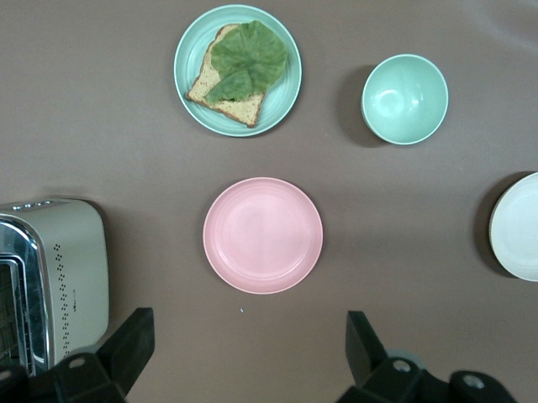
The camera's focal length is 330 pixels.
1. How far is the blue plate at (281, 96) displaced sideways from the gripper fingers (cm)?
Right 2.5 centimeters.
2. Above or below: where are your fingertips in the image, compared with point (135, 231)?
Below.
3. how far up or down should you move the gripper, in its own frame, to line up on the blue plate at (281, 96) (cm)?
Up 20.6 centimeters.
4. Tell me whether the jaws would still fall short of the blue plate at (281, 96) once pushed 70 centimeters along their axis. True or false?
False.
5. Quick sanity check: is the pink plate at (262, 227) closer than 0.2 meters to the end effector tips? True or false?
False.
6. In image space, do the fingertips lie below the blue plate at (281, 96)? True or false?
True.
